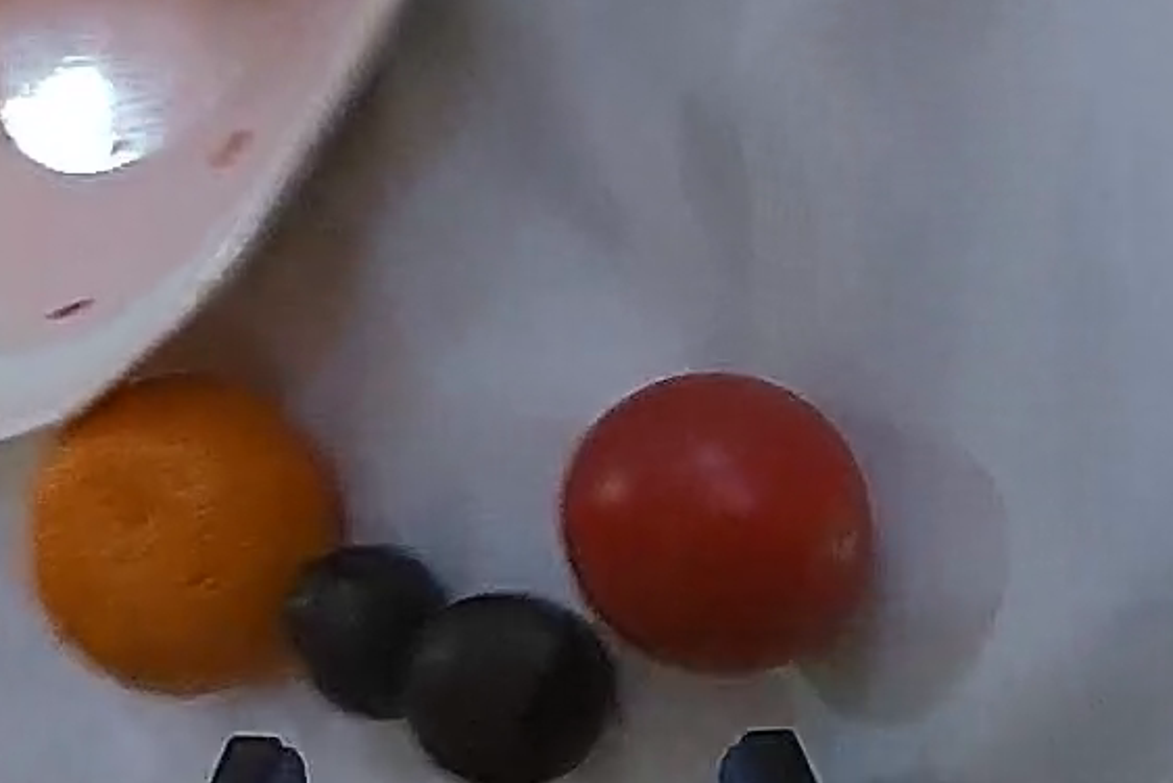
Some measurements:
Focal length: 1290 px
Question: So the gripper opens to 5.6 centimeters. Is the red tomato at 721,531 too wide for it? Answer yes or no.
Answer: no

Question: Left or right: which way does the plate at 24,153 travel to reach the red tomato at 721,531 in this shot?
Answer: right

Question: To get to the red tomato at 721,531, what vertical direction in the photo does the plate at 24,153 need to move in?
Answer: down

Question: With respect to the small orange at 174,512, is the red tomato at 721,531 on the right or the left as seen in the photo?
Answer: right

